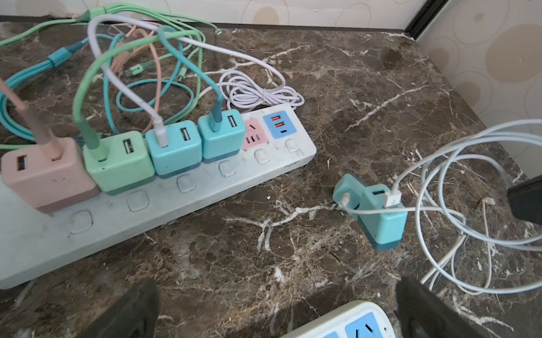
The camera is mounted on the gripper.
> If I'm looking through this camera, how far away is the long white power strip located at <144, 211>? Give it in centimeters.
21 centimeters
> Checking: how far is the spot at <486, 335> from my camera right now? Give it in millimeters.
282 millimeters
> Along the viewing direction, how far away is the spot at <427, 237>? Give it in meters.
0.32 meters
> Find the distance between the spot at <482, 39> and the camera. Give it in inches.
20 inches
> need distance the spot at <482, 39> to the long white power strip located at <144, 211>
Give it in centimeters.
72 centimeters
